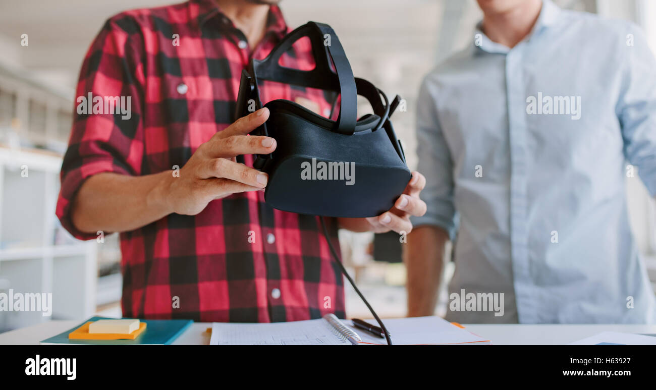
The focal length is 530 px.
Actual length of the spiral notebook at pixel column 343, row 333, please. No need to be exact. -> 30 cm
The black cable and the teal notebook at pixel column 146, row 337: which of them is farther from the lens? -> the black cable
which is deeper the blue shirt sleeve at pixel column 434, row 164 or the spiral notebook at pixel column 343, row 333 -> the blue shirt sleeve
